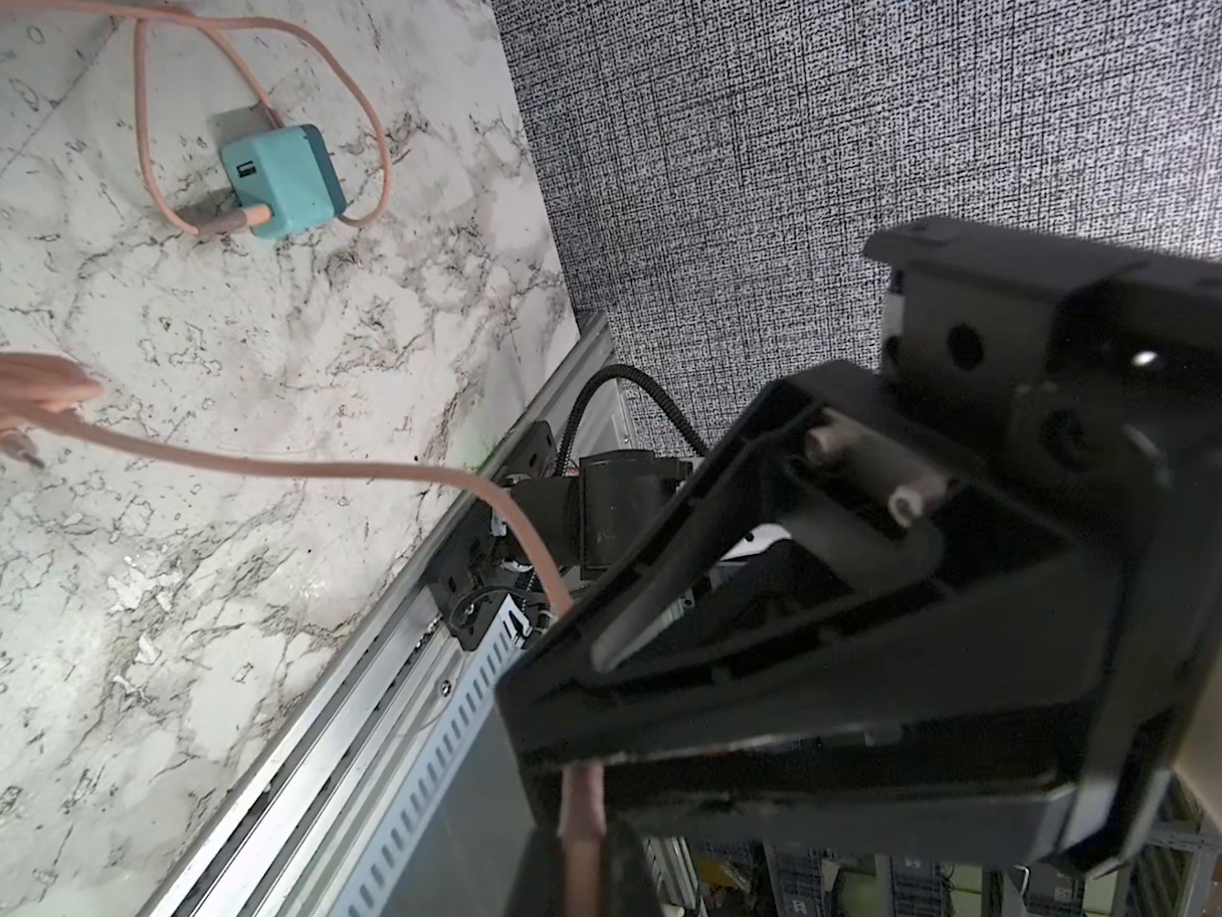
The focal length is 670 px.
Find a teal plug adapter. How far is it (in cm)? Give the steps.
Location: (280, 176)
Edges: (236, 198), (330, 162)
Apparent size = √((330 − 236)² + (198 − 162)²) = 101 px
Actual size ≈ 4.7 cm
Depth = focal length × actual size / apparent size = 670 × 4.7 / 101 = 31.2 cm
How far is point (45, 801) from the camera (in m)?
0.233
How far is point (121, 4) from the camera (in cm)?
26.9
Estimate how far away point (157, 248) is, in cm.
27.8
